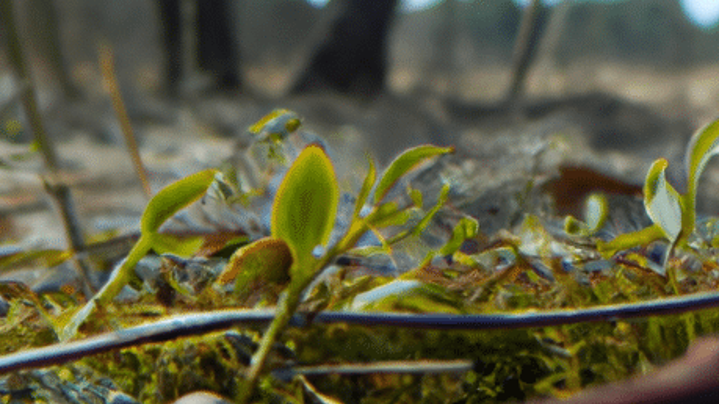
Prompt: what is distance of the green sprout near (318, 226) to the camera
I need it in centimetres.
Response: 15.2 cm

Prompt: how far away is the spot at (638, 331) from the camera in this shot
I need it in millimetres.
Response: 153 mm

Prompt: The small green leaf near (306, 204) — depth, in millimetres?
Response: 152 mm

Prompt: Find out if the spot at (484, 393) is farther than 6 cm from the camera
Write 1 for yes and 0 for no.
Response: 1

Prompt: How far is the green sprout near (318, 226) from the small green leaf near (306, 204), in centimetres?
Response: 0.4 cm

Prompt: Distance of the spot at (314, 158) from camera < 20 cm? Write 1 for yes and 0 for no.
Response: 1

